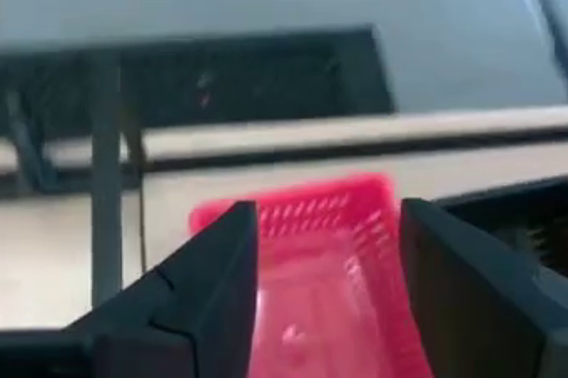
In the wrist camera image, the vertical offset of the red basket at pixel (x=338, y=370) from the gripper's pointing line is 184 mm down.
The sideways correction needed to align the end effector with the red basket at pixel (x=338, y=370) is 24 mm to the right.
To be level with the black basket at pixel (x=535, y=214), the gripper must still advance 207 mm.
The arm's lateral step to align the jaws with the black basket at pixel (x=535, y=214) is 152 mm to the right.
